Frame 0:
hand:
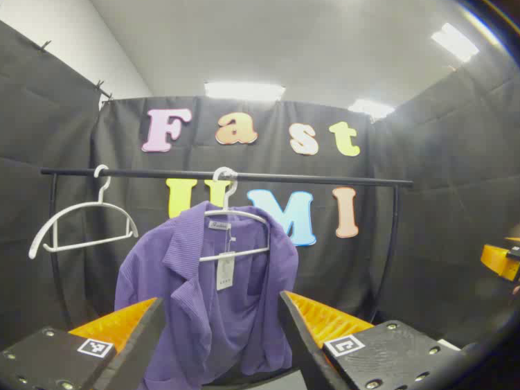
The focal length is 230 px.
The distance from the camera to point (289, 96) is 3.36 m.
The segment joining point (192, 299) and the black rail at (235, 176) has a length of 0.28 m.
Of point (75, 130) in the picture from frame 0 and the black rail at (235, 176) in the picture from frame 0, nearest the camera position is the black rail at (235, 176) in the picture from frame 0.
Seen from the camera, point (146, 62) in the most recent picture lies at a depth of 2.09 m.
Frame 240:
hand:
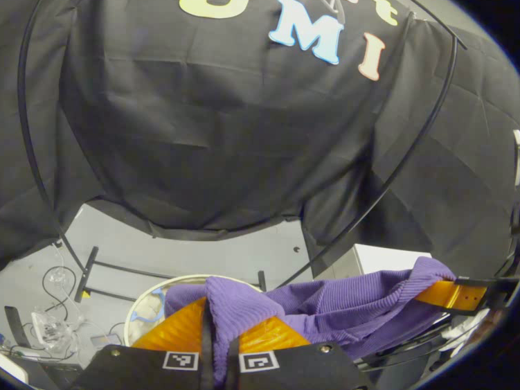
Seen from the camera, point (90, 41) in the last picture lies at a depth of 0.47 m.
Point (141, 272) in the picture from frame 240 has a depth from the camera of 0.81 m.
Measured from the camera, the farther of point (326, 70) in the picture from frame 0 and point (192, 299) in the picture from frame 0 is point (326, 70) in the picture from frame 0.
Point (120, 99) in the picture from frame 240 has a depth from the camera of 0.68 m.
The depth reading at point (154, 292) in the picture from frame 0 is 0.29 m.
